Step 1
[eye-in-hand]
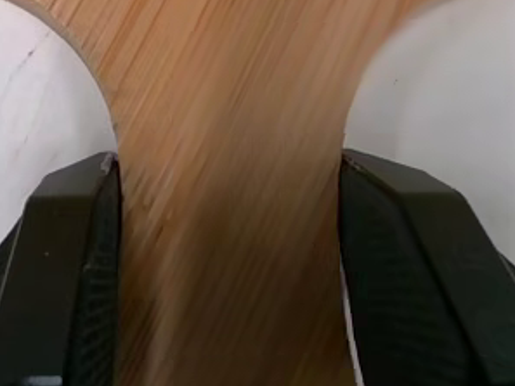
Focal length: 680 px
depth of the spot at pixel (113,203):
3.4 inches
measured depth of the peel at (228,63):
3.8 inches
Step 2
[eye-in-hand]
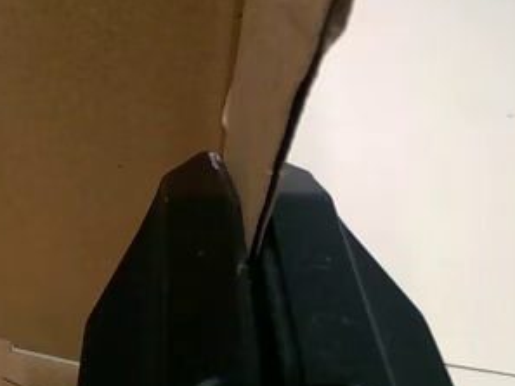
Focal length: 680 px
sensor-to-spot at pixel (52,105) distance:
4.8 inches
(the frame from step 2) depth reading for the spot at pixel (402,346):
2.6 inches
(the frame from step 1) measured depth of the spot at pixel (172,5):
3.8 inches
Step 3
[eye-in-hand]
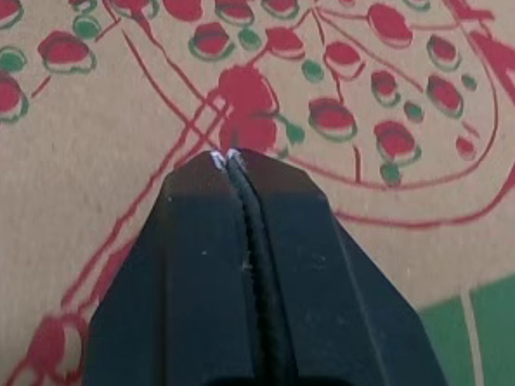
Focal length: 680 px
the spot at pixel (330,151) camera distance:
4.7 inches
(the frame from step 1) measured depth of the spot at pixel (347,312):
3.7 inches
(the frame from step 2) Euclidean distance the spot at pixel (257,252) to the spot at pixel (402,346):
0.6 inches
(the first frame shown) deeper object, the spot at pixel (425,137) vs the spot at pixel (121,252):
the spot at pixel (425,137)
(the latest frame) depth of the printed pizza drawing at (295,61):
5.0 inches
